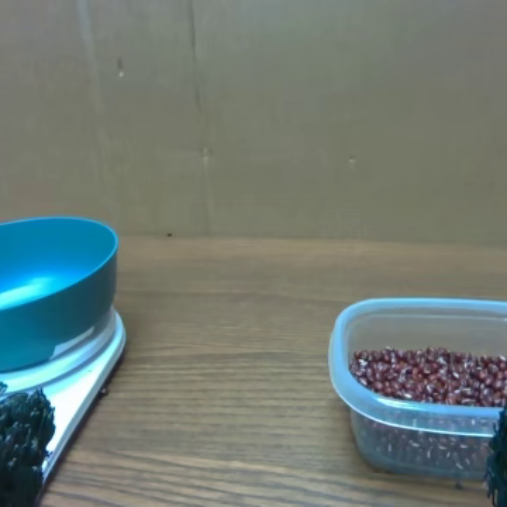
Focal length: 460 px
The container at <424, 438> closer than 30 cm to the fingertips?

yes

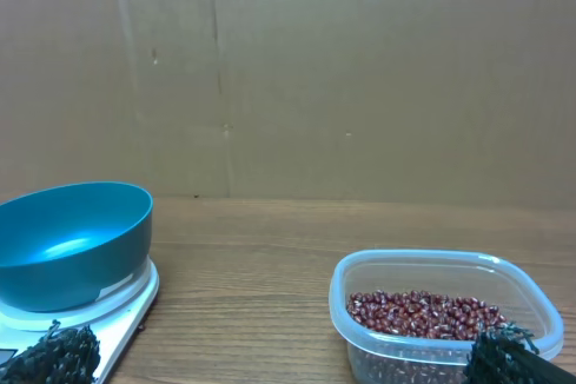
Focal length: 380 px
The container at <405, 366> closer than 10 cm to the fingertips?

no

